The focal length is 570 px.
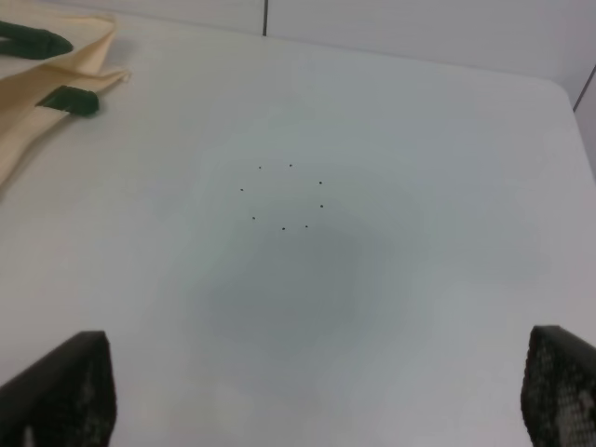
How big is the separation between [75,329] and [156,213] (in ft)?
0.406

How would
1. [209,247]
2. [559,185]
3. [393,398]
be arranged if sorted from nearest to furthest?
[393,398] → [209,247] → [559,185]

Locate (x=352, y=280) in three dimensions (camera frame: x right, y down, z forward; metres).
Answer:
(0.043, 0.046, 0.463)

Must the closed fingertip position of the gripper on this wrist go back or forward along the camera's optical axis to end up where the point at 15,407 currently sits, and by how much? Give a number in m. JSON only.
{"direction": "back", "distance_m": 0.035}

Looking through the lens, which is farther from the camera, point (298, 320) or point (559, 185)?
point (559, 185)

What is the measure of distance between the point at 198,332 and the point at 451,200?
0.868 feet

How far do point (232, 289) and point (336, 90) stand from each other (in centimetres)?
29.0

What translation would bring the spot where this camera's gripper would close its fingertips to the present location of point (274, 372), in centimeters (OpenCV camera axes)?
(-2.1, 7.5, 28.4)

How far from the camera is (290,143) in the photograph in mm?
570

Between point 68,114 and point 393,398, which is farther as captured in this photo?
point 68,114

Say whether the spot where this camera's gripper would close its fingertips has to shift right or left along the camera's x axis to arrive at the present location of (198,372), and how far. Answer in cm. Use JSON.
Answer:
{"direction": "left", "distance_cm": 7.3}

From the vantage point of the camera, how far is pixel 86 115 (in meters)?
0.574

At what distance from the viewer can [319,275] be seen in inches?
18.26

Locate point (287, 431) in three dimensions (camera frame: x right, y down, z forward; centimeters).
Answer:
(-0.8, 13.7, 37.6)

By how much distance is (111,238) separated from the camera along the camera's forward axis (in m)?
0.473

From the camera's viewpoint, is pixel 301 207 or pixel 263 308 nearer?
pixel 263 308

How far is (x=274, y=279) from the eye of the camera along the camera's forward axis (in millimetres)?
458

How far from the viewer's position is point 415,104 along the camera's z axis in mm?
628

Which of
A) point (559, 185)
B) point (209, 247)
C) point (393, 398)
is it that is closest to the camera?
point (393, 398)

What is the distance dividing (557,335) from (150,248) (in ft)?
1.308

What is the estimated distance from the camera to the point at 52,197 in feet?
1.634

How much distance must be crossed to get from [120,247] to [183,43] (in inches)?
12.23

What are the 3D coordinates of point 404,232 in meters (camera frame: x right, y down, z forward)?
(0.093, 0.007, 0.502)

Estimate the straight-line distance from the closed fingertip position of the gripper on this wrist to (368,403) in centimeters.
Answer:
29.3

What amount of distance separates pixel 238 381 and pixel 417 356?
0.132 meters

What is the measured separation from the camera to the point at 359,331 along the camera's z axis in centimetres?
43.2

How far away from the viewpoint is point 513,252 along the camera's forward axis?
19.53 inches
